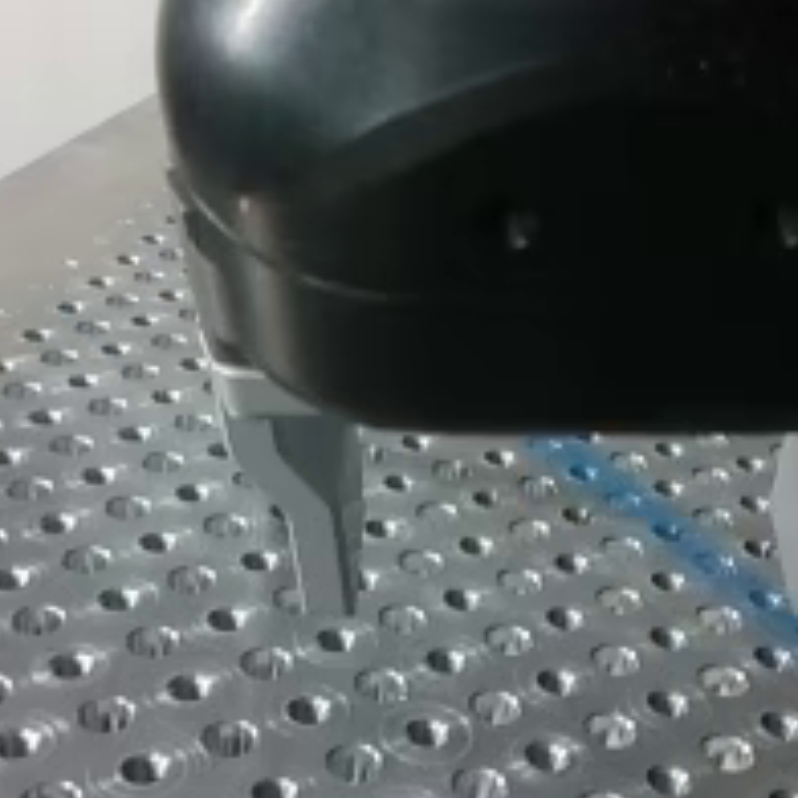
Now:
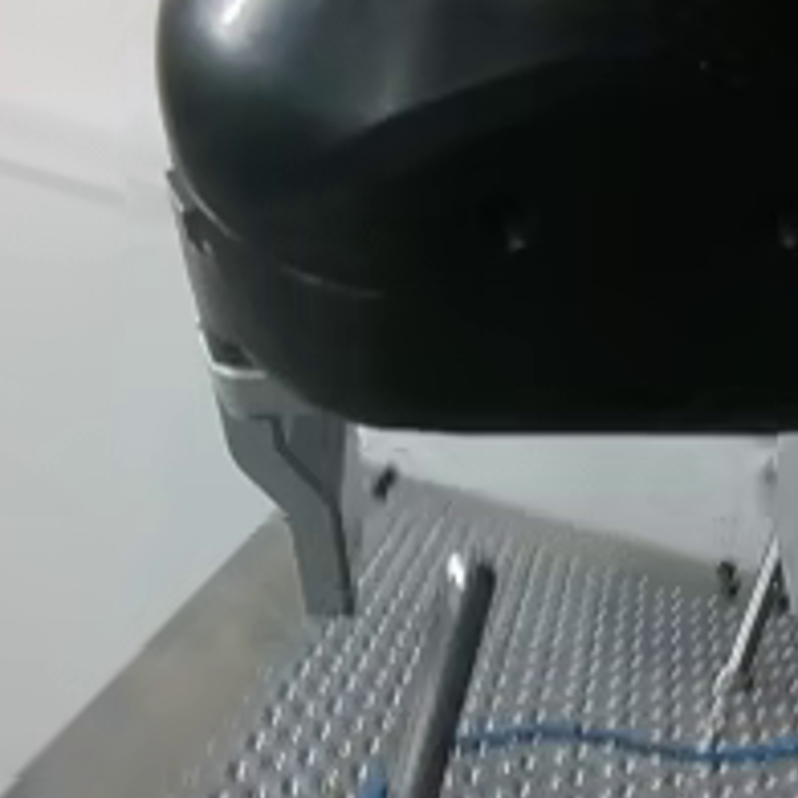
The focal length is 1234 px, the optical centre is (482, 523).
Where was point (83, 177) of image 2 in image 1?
out of view
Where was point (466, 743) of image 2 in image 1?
hidden
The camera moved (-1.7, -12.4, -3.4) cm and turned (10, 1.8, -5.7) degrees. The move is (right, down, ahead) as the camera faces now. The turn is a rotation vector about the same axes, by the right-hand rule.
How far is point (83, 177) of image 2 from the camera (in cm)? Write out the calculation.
In image 1: out of view, so can't triangulate
Depth by eye ≈ 121.2 cm
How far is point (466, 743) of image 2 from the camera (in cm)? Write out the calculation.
In image 1: hidden, so can't triangulate
Depth by eye ≈ 48.9 cm
